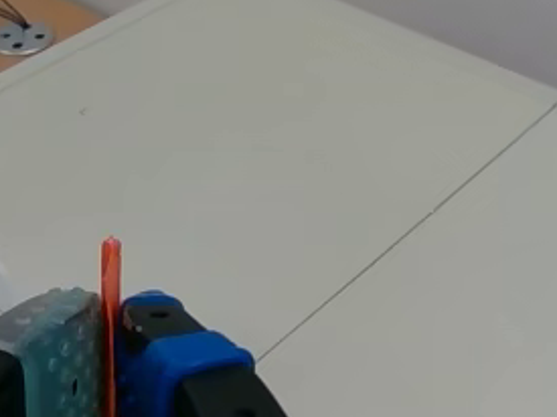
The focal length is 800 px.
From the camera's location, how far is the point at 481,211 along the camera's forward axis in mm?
424

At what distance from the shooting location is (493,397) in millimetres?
341

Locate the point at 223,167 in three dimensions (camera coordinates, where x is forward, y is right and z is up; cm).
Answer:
(44.4, -3.1, 2.2)

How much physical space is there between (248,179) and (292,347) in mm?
116

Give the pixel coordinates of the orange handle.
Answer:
(108,312)

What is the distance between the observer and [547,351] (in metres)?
0.360

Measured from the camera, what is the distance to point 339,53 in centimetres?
52.8

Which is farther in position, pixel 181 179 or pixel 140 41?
pixel 140 41

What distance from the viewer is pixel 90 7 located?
3.298 ft

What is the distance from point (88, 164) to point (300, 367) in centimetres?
17.6

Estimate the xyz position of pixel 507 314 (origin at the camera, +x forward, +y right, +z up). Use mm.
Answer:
(374, 104, -49)

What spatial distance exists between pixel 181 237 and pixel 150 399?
302 millimetres

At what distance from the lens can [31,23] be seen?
38.42 inches

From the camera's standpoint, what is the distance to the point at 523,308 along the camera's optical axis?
377mm

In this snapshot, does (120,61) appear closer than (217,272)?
No

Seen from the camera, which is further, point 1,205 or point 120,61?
point 120,61

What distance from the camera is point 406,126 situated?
1.554ft

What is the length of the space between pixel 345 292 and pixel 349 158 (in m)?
0.099
